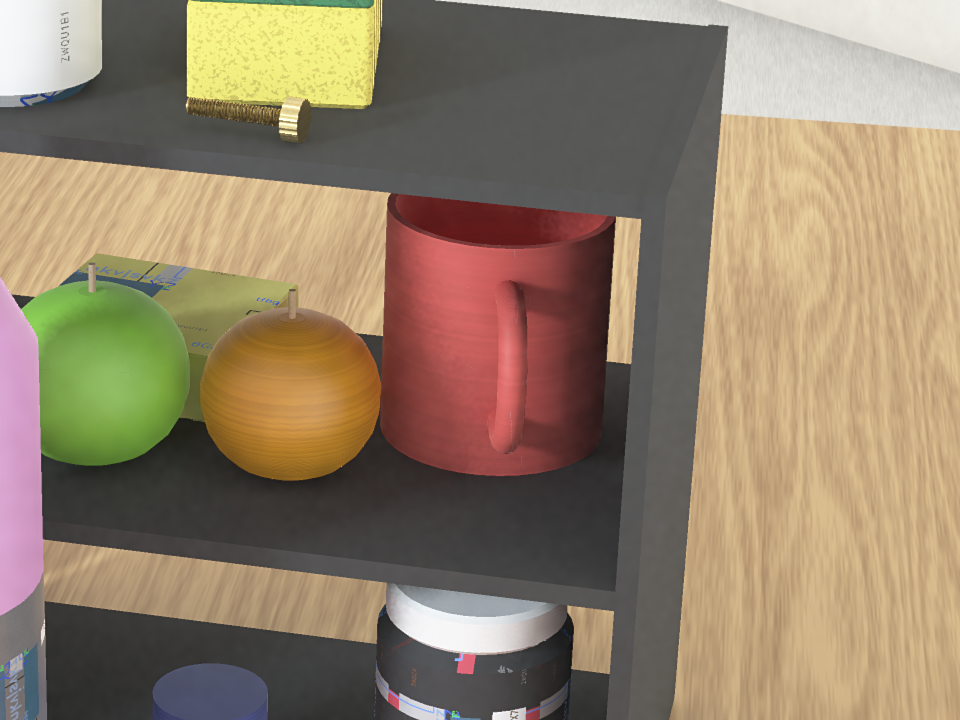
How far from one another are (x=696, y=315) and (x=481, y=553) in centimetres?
14.6

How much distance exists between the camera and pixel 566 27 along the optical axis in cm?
103.5

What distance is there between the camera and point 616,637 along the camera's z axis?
94.0 cm

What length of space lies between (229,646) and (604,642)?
0.518 feet

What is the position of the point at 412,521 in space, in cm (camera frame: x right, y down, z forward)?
(-2.3, 5.5, 97.3)

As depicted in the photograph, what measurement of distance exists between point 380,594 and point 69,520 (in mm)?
285

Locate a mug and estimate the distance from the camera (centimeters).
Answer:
(494, 334), 98.6 centimeters

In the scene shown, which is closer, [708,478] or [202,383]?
[202,383]

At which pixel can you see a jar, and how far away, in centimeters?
[471, 657], 99.2 centimeters

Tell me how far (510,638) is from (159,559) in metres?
0.30

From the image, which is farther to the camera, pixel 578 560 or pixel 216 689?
pixel 216 689

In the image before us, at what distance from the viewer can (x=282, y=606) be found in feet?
3.98

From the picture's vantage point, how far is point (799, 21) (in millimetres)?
4407

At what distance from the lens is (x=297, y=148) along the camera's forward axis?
905 mm

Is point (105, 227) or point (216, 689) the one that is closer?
point (216, 689)

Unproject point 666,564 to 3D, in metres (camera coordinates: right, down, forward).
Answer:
(0.068, 0.074, 1.039)

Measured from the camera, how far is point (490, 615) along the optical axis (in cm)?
98.7

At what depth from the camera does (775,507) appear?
4.331ft

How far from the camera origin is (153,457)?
3.315 feet
